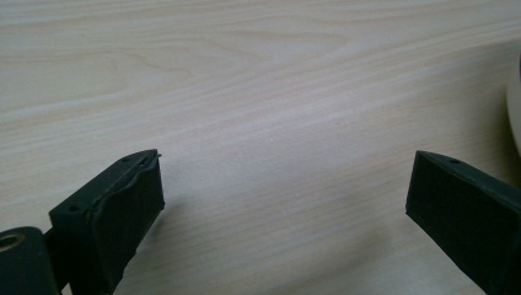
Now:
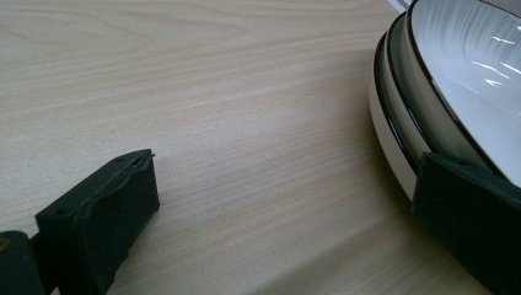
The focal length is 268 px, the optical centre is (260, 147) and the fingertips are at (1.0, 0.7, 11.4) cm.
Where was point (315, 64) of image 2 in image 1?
[428, 70]
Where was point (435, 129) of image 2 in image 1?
out of view
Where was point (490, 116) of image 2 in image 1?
out of view
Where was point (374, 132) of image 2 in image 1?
[511, 147]
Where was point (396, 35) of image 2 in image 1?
out of view
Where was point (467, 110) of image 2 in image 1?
out of view
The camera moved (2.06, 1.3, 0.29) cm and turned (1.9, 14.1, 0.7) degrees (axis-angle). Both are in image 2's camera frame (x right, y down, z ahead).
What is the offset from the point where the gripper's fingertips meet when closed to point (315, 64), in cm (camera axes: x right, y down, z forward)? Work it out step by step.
Same point in image 1: (428, 70)
Lens distortion: small, but there's too little parallax to triangulate reliably
Depth ~ 16.8 cm
Right of the camera = (x - centre x) * depth / focal length = (315 - 260) * 16.8 / 268 = 3.4 cm
Down from the camera = (y - centre y) * depth / focal length = (64 - 147) * 16.8 / 268 = -5.2 cm
Offset = (right, down, depth) - fingertips = (3.4, -5.2, 16.8) - (1.0, 0.7, 11.4) = (2.4, -5.9, 5.4) cm
Is that point where the fingertips would close? no
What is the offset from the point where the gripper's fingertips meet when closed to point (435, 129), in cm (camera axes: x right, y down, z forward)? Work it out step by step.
Same point in image 1: out of view, so can't triangulate
Depth ~ 8.5 cm
Right of the camera = (x - centre x) * depth / focal length = (435 - 260) * 8.5 / 268 = 5.6 cm
Down from the camera = (y - centre y) * depth / focal length = (129 - 147) * 8.5 / 268 = -0.6 cm
Offset = (right, down, depth) - fingertips = (5.6, -0.6, 8.5) - (1.0, 0.7, 11.4) = (4.6, -1.3, -2.9) cm
Is that point where the fingertips would close? no
